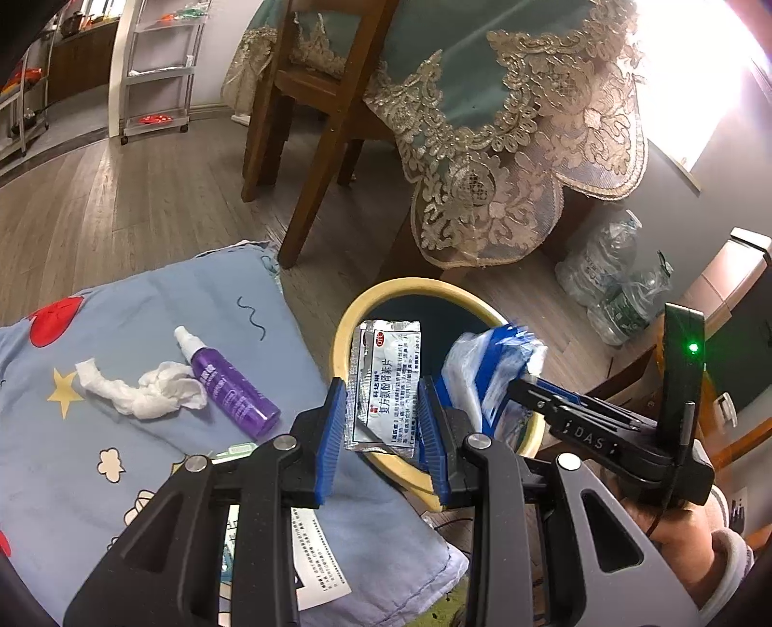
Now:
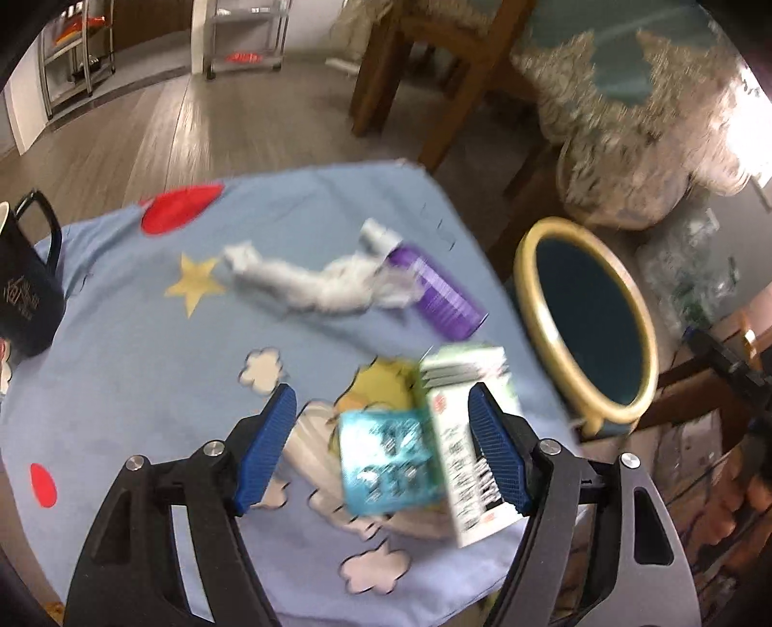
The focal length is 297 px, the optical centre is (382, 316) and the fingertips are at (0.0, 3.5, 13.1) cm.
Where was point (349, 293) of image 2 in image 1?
[153, 403]
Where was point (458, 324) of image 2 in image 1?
[249, 423]
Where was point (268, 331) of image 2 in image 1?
[112, 431]
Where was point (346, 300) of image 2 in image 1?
[151, 409]
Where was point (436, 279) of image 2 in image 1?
[225, 381]
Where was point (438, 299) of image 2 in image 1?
[227, 400]
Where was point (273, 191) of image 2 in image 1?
[119, 298]
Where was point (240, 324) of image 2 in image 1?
[94, 425]
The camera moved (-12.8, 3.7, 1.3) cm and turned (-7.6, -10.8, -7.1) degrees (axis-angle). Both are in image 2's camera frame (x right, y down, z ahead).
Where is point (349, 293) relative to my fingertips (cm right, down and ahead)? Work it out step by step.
Match in image 1: (153, 403)
Lens distortion: too large to triangulate
Estimated depth ≈ 20.0 cm
Right of the camera = (x - centre x) · depth / focal length = (349 - 382) · 20.0 / 297 = -2.2 cm
Down from the camera = (y - centre y) · depth / focal length = (293 - 316) · 20.0 / 297 = -1.5 cm
Offset = (right, down, depth) - fingertips = (-2.2, -1.5, 20.0) - (0.0, 3.5, 13.1) = (-2.2, -5.0, 6.9) cm
If I closed now, would that point be between the fingertips? no
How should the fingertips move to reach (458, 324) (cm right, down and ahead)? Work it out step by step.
Match in image 1: (249, 423)
Lens distortion: too large to triangulate
Estimated depth ≈ 21.6 cm
Right of the camera ≈ 5.7 cm
Down from the camera ≈ 0.6 cm
Offset = (right, down, depth) - fingertips = (5.7, 0.6, 21.6) - (0.0, 3.5, 13.1) = (5.7, -2.9, 8.5) cm
If I closed now, would that point be between the fingertips? no
